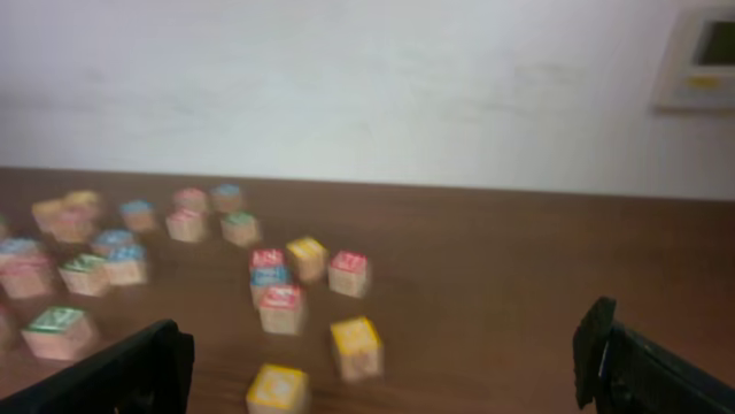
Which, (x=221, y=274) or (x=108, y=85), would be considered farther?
(x=108, y=85)

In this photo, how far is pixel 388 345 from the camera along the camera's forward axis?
32.4 cm

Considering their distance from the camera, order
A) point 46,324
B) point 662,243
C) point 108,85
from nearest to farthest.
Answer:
point 46,324, point 662,243, point 108,85

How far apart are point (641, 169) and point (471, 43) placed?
1.096 feet

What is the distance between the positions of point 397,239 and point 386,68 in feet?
0.85

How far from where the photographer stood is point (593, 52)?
1.674 feet

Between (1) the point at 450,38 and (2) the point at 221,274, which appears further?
(1) the point at 450,38

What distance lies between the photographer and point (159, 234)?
1.610 feet

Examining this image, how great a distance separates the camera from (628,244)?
46.4cm

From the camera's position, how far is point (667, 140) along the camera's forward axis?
551 millimetres

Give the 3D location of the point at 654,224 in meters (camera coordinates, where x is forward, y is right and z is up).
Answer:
(0.509, 0.399, -0.026)

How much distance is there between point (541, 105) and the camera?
550 millimetres

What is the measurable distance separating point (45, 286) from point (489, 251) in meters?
0.49

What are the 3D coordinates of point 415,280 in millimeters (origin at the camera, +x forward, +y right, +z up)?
(404, 55, -80)

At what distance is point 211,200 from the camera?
1.885ft

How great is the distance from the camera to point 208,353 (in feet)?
1.04

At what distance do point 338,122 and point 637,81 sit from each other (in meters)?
0.44

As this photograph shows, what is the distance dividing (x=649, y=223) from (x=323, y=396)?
0.50 m

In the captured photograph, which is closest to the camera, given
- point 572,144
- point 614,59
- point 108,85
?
point 614,59

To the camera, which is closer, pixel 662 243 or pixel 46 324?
pixel 46 324

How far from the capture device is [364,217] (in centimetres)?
53.0

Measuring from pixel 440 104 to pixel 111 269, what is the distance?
1.559 ft

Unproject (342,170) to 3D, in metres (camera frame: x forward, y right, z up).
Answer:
(0.636, -0.036, 0.060)
